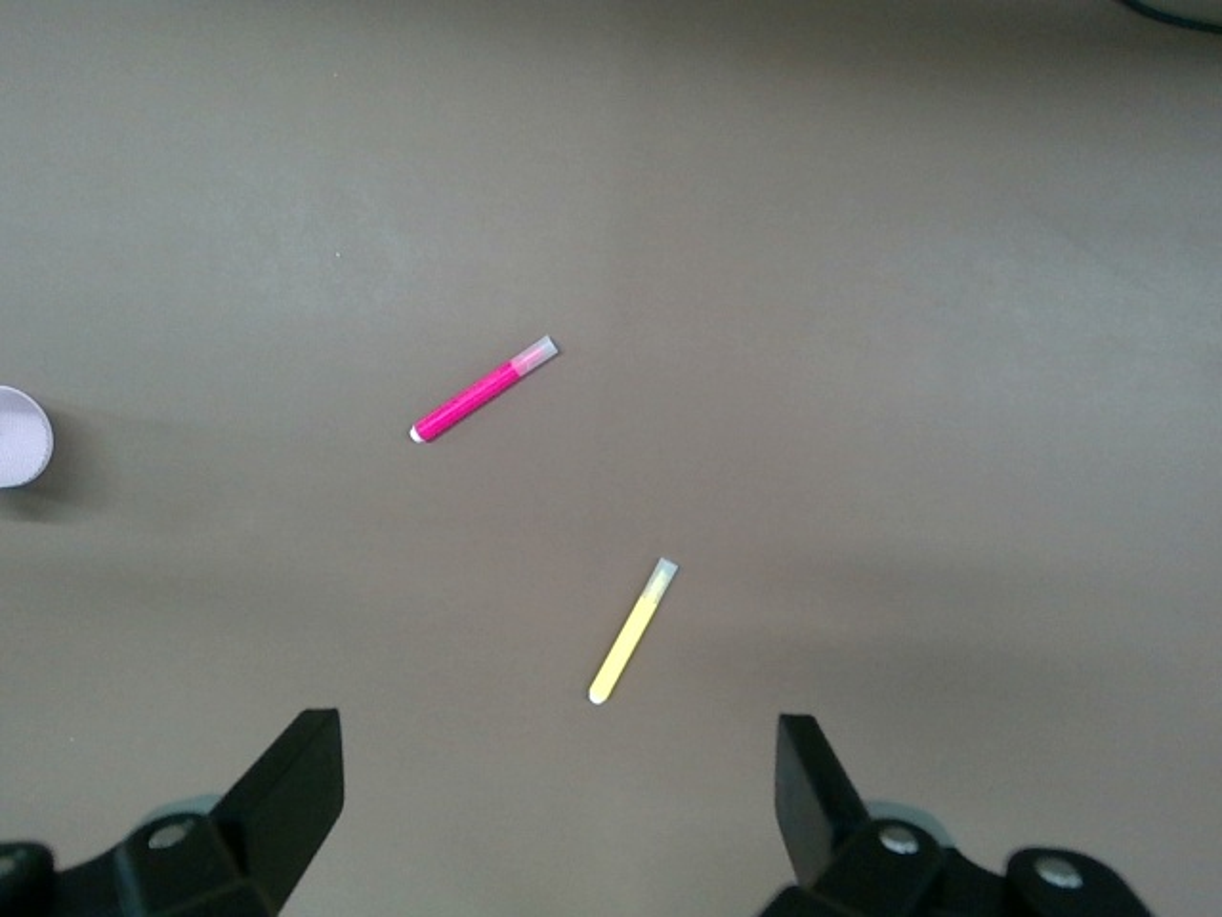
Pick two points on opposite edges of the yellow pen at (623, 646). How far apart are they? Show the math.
Real size ≈ 13.4 cm
Edge pixels: (594, 701), (670, 560)
Apparent size = sqrt((670 - 594)^2 + (701 - 560)^2) = 160 px
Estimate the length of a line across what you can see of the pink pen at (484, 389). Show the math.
Real size ≈ 13.4 cm
Edge pixels: (412, 439), (553, 343)
Apparent size = sqrt((553 - 412)^2 + (439 - 343)^2) = 171 px
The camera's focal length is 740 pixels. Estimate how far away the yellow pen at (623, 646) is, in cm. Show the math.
Depth = focal length * real size / apparent size = 740 * 13.4 / 160 = 62.0 cm
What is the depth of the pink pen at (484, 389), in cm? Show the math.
Depth = focal length * real size / apparent size = 740 * 13.4 / 171 = 58.0 cm
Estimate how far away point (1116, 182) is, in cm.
56.4
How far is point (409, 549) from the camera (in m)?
0.600
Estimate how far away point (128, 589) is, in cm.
60.5
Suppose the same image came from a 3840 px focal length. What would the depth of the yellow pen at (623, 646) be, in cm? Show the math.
Depth = focal length * real size / apparent size = 3840 * 13.4 / 160 = 321.6 cm
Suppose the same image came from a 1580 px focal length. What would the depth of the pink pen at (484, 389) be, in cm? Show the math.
Depth = focal length * real size / apparent size = 1580 * 13.4 / 171 = 123.8 cm
